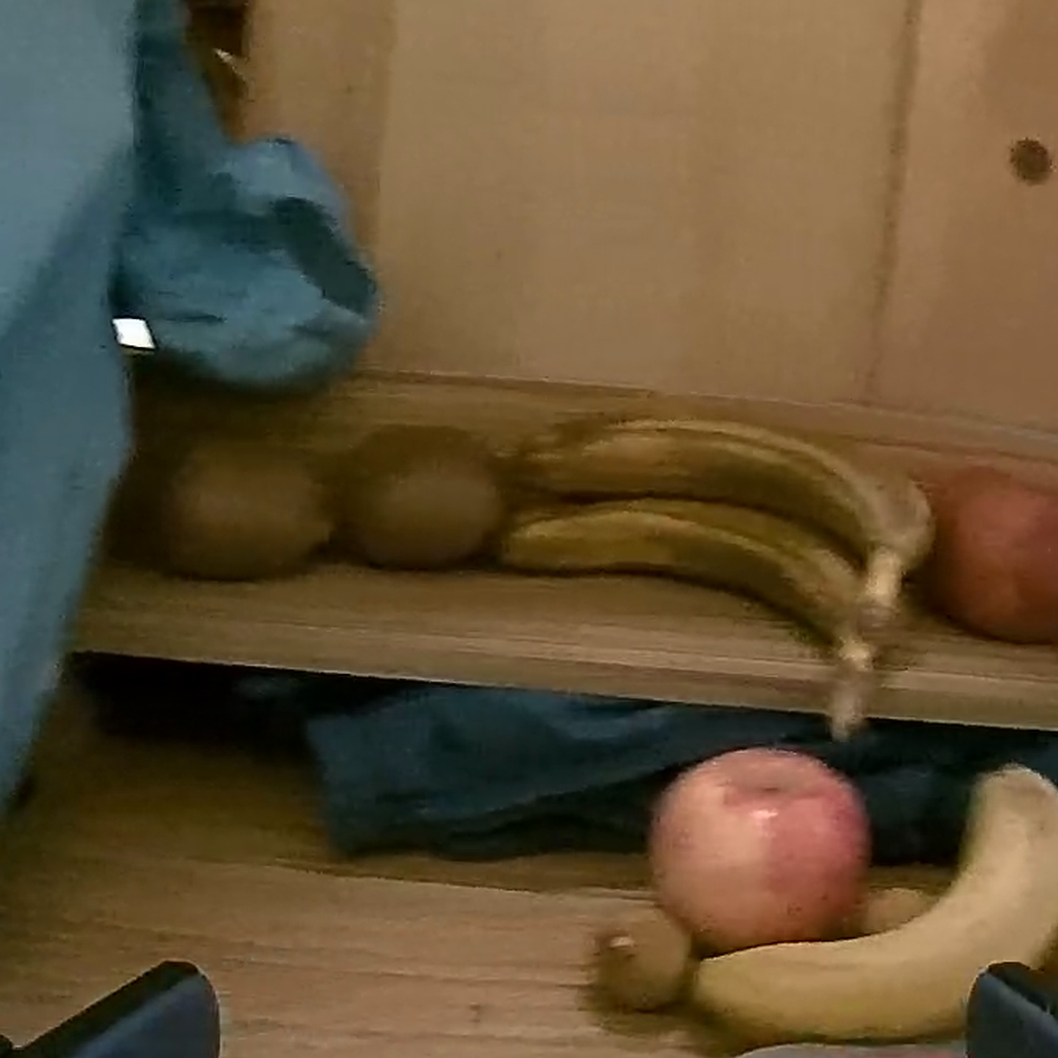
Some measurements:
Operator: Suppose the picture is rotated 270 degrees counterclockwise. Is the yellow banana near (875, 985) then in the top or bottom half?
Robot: bottom
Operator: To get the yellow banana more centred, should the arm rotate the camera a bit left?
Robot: no
